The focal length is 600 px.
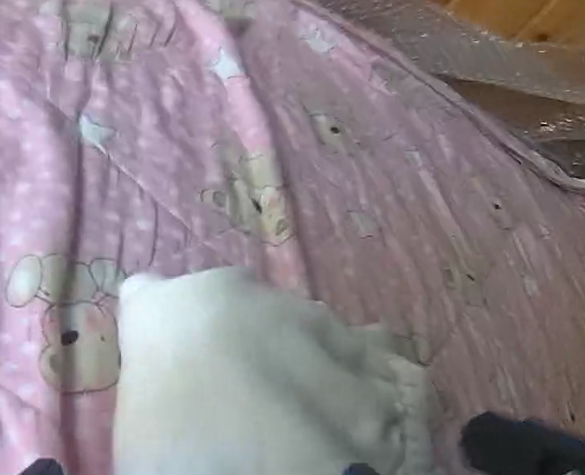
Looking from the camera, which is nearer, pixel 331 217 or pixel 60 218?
pixel 60 218

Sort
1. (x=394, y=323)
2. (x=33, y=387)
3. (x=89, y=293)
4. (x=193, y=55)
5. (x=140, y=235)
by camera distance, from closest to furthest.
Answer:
(x=33, y=387), (x=89, y=293), (x=140, y=235), (x=394, y=323), (x=193, y=55)

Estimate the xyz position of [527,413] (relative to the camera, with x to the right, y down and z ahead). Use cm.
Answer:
(14.8, 10.2, 34.4)

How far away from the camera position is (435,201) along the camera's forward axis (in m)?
0.424

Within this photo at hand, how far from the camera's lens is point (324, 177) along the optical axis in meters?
0.355

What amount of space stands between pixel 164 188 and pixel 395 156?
0.204m

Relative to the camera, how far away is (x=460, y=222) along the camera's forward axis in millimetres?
425

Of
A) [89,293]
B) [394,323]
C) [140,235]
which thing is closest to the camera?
[89,293]

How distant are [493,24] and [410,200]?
27.1cm

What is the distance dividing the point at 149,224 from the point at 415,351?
15.1cm

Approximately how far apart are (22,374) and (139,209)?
9.7 centimetres

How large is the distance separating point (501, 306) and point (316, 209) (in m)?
0.157

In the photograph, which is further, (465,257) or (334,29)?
(334,29)

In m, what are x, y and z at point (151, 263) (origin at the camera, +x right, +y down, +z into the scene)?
(-0.057, 0.010, 0.241)

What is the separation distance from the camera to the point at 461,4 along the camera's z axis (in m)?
0.531

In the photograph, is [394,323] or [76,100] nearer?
[76,100]

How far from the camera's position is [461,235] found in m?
0.414

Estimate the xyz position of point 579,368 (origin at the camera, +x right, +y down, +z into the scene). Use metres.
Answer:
(0.225, 0.090, 0.425)

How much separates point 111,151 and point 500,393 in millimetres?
252

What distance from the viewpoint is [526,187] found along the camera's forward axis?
1.852 ft

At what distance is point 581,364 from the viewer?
1.413ft

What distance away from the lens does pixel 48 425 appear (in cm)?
17.4

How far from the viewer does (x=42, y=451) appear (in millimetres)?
167
